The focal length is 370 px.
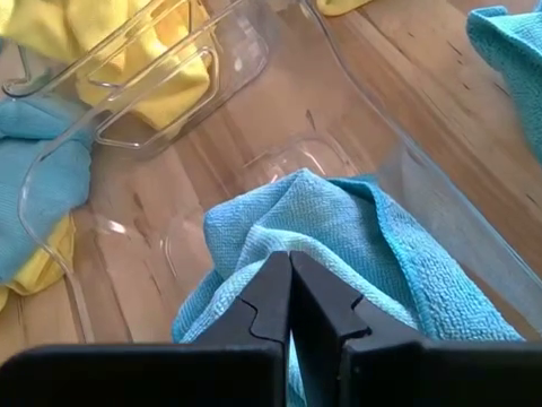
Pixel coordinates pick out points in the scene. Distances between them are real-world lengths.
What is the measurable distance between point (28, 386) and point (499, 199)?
232 millimetres

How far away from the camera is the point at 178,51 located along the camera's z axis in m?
0.28

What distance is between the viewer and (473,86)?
0.23 metres

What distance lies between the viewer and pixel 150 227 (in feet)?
0.91

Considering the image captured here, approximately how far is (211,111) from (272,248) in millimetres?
163

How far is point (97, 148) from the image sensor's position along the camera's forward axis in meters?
0.32

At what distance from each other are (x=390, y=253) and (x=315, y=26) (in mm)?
201

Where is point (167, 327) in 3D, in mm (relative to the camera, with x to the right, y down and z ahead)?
(-71, 85, 248)

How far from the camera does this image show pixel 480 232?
0.677ft

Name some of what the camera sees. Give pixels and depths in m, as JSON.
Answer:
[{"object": "teal towel", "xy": [342, 260], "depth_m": 0.169}]

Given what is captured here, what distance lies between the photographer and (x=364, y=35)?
0.27 m

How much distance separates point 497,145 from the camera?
0.714 feet

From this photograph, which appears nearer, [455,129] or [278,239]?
[278,239]

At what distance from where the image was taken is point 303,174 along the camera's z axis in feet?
0.64

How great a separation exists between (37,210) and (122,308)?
0.318 ft

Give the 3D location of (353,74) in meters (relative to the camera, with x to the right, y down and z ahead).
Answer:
(0.059, -0.092, 0.263)

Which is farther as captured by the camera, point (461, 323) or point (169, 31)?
point (169, 31)

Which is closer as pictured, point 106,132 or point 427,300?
point 427,300
